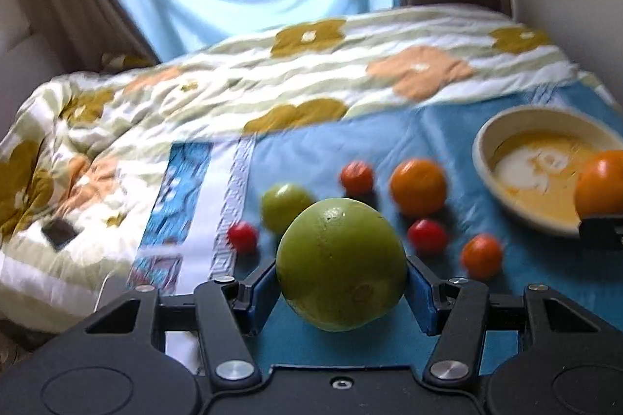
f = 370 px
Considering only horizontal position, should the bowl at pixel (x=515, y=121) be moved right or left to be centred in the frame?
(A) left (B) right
(A)
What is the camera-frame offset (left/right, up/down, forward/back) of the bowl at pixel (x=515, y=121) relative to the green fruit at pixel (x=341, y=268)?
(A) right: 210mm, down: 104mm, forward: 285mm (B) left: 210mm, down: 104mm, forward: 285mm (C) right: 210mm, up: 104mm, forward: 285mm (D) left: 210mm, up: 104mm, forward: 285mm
(C)
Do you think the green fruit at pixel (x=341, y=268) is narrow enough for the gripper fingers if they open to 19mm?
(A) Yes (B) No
(B)
